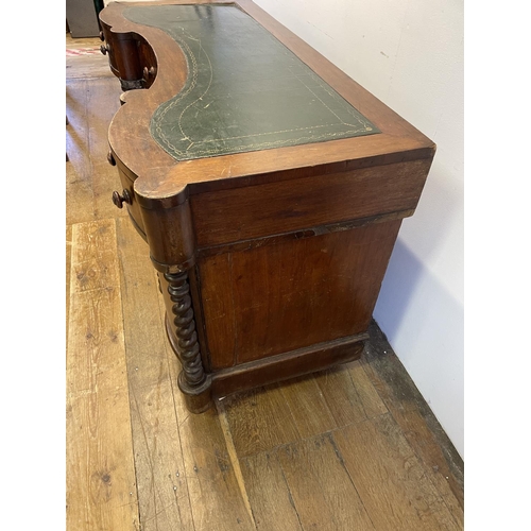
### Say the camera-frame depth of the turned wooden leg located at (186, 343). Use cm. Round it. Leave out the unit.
152

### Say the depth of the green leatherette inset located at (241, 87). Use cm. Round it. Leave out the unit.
151

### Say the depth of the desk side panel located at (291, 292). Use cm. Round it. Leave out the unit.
152

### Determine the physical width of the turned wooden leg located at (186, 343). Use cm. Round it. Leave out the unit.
7

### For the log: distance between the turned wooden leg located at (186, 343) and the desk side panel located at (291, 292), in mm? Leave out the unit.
306

